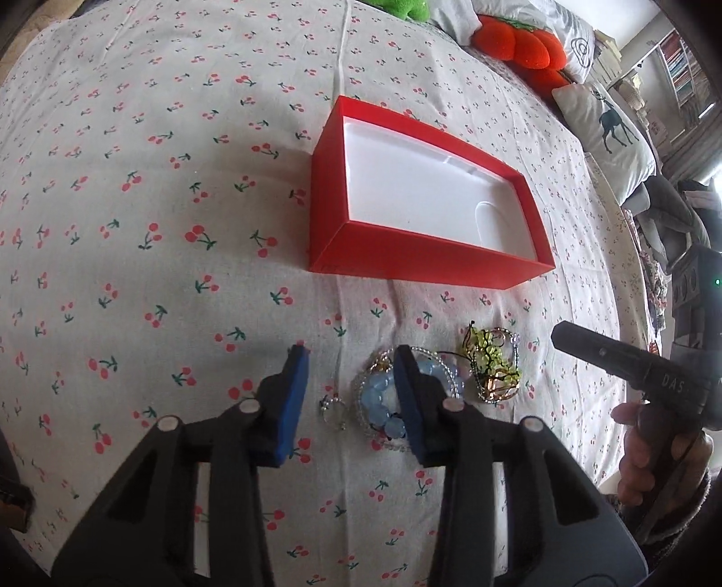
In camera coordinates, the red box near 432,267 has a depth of 15.6 centimetres.
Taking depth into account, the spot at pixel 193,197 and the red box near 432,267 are 14.4 centimetres apart.
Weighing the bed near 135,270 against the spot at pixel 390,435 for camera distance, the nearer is the bed near 135,270.
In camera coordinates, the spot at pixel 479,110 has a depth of 30.7 centimetres.
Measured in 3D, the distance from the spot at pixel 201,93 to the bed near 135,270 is 15.0 centimetres.
